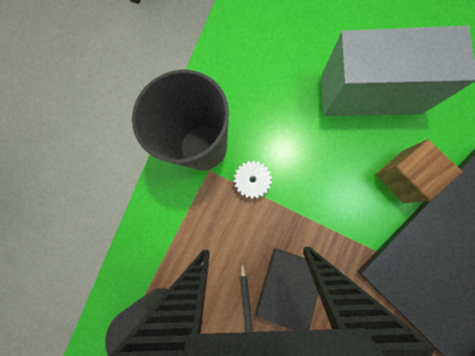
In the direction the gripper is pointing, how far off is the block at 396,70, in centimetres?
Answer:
10.0 centimetres
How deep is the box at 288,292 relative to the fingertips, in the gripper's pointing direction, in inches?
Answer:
1.5 inches
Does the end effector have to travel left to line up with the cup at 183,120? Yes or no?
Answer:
Yes
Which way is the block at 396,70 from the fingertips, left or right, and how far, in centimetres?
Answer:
Right 13.2 centimetres
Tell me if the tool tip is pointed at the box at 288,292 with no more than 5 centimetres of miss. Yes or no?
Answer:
No
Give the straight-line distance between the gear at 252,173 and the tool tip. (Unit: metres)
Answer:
0.112 metres
